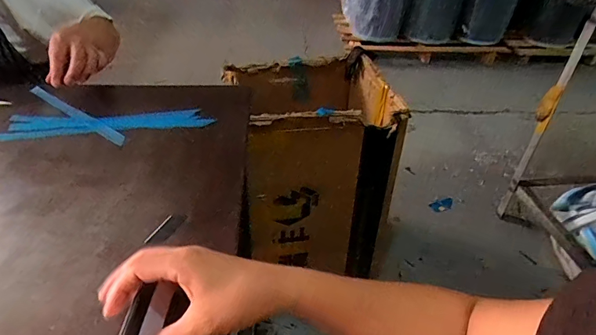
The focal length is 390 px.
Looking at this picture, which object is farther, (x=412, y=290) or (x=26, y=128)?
(x=26, y=128)

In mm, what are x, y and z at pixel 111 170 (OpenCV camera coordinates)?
(-241, 3, 500)

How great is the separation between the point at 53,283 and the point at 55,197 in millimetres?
127

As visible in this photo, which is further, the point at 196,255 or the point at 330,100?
the point at 330,100

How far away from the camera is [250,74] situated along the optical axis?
1.28 metres

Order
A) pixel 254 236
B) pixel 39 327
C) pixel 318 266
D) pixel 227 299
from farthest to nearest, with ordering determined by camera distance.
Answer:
pixel 318 266 > pixel 254 236 > pixel 39 327 > pixel 227 299

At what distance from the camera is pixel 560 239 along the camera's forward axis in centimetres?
137.3

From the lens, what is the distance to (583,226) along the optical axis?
1363 mm

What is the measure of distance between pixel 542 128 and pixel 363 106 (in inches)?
28.03

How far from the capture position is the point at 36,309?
1.134 ft

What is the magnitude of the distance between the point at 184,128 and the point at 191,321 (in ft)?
1.17

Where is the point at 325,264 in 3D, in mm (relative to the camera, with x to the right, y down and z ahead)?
(86, 300, 1206)

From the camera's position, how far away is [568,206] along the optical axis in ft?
4.98

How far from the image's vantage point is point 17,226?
42.0cm

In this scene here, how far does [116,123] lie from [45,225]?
0.21m

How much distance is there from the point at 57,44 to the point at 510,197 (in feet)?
5.33

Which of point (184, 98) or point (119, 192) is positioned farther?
point (184, 98)

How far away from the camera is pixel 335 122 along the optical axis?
0.92 meters

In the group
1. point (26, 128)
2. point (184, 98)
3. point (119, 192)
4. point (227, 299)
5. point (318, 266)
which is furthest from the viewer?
point (318, 266)

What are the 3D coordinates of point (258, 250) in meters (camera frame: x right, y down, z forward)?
(-0.113, 0.240, 1.119)

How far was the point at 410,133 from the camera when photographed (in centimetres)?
225.9

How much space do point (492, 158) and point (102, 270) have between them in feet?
6.42

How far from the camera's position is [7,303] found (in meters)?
0.35
